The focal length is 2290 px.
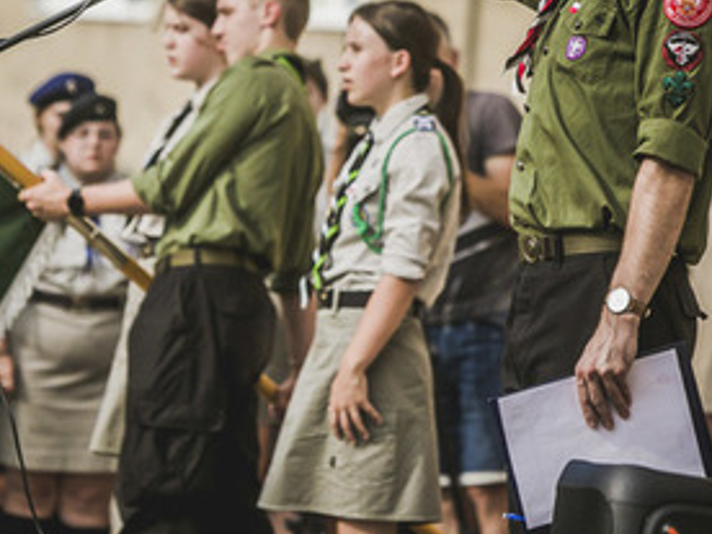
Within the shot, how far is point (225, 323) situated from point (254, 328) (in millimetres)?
120

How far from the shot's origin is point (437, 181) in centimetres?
623

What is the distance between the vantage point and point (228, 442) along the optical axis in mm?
6388

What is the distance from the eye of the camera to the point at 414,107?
21.0 ft

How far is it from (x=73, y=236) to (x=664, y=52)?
4036 millimetres

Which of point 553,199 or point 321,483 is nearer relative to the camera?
point 553,199

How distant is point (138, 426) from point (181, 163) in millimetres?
733

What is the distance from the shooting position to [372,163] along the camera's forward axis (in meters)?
6.33

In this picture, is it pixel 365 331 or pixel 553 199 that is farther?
pixel 365 331

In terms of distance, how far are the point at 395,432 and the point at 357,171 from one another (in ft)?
2.49

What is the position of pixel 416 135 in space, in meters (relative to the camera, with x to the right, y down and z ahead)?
(0.17, -0.36, 6.28)

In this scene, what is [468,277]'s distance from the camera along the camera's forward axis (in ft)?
27.2

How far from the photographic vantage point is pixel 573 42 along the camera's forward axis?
15.7 ft

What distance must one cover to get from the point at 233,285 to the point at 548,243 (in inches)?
66.6

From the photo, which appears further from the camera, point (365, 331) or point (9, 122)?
point (9, 122)

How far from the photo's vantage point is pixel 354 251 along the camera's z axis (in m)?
6.34

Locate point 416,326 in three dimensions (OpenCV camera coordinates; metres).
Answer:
(0.17, 0.16, 6.33)

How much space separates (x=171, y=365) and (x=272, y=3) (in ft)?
3.80

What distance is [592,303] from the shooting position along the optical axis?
4749mm

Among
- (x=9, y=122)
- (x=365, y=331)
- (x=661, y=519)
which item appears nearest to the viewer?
(x=661, y=519)

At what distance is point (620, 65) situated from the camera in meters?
4.74

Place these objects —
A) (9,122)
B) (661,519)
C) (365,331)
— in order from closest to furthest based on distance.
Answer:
(661,519) < (365,331) < (9,122)

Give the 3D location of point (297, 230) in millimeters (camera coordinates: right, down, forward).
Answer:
(-168, -105, 6640)
